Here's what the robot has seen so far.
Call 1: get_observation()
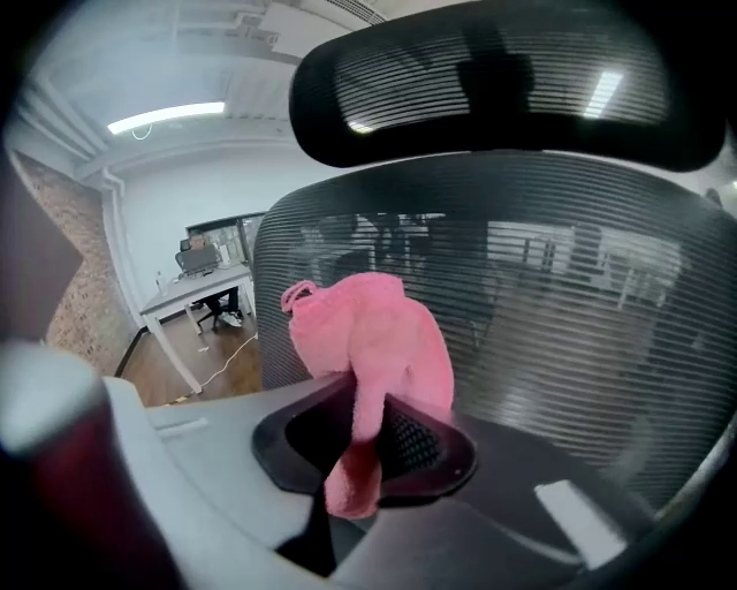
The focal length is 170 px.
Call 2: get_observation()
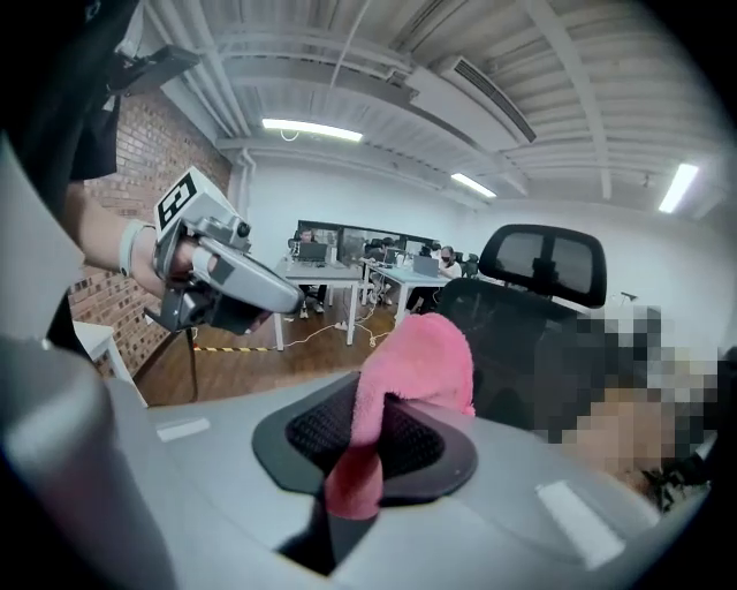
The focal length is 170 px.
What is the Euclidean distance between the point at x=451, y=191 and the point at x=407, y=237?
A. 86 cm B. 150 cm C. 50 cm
B
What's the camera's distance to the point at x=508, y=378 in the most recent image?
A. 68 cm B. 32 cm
B
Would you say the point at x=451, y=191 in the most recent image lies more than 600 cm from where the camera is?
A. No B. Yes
A
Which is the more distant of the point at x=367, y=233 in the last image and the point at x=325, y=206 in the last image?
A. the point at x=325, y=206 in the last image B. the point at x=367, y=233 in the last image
B
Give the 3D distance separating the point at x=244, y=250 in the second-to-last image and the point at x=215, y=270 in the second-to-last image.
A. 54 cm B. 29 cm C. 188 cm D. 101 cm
C
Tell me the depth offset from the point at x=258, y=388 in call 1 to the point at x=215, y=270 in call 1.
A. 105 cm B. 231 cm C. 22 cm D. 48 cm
C
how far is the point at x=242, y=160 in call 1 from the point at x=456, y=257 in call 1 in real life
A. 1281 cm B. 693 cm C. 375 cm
C
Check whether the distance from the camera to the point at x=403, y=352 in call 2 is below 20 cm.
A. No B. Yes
B
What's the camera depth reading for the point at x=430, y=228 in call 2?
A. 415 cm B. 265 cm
A
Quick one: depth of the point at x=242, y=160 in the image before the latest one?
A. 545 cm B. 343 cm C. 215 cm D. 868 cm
C
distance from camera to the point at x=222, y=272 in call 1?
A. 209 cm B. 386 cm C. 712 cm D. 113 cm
D
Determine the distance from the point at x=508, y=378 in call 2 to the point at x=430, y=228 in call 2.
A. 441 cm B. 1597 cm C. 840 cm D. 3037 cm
A
